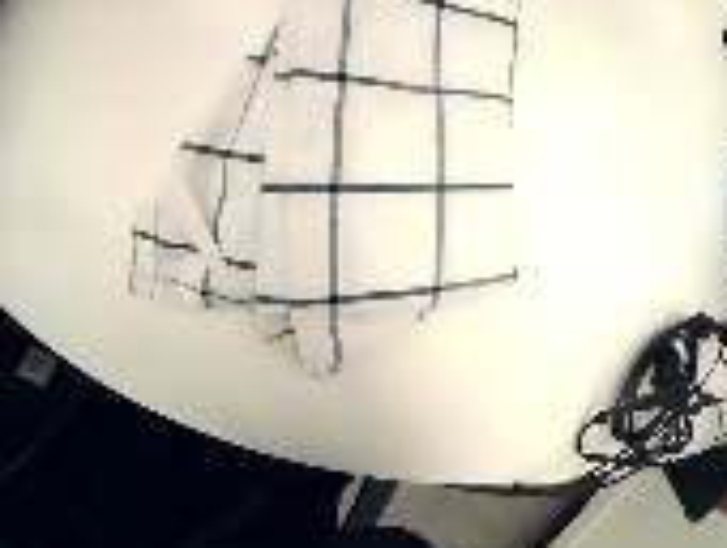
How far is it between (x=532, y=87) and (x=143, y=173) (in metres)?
0.26

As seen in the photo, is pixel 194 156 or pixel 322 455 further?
pixel 322 455

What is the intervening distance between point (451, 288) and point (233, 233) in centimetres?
12.8

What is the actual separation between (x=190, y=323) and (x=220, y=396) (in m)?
0.05

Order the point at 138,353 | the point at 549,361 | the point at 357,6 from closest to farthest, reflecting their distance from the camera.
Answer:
1. the point at 357,6
2. the point at 138,353
3. the point at 549,361

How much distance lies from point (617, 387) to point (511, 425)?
145mm

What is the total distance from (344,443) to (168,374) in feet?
0.43

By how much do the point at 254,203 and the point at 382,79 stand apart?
3.85 inches

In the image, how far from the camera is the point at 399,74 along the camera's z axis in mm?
154

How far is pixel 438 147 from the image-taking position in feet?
0.54

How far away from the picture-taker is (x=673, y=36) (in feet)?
0.60

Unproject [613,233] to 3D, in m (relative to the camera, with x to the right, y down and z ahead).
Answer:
(0.217, -0.028, 0.229)

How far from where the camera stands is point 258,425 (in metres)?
0.22

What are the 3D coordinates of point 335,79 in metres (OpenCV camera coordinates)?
(-0.018, -0.100, 0.150)

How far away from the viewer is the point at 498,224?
7.17 inches

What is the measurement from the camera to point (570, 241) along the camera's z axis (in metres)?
0.22

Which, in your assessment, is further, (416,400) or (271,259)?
(416,400)

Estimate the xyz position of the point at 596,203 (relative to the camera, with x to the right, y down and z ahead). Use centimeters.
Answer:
(19.1, -5.3, 21.8)

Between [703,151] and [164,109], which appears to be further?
[703,151]

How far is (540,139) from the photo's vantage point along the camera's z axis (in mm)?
196

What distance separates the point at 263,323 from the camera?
0.20m

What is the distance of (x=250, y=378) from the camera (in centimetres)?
21.0

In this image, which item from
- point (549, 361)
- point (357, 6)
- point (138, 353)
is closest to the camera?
point (357, 6)
